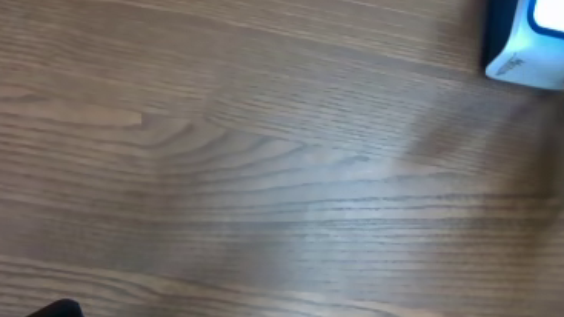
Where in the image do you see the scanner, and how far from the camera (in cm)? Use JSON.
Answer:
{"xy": [546, 5], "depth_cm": 37.3}

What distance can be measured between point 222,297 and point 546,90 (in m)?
0.343

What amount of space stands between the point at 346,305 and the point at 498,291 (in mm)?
135

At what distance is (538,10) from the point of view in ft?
1.225

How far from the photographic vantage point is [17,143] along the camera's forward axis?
0.403 metres

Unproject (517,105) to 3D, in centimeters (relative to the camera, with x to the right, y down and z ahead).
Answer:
(21.7, -4.9, 43.7)

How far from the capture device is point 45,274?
392 millimetres

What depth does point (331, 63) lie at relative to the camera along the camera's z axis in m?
0.430

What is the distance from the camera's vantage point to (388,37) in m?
0.436

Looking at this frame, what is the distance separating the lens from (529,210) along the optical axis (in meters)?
0.425

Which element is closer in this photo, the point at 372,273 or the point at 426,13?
the point at 372,273

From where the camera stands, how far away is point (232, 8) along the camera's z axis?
0.429m

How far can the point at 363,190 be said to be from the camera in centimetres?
41.7

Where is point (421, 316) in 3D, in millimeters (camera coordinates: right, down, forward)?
(117, 131, 407)

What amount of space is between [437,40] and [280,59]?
0.472 ft

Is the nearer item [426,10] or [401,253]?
[401,253]

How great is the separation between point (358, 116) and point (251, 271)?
15.6 centimetres
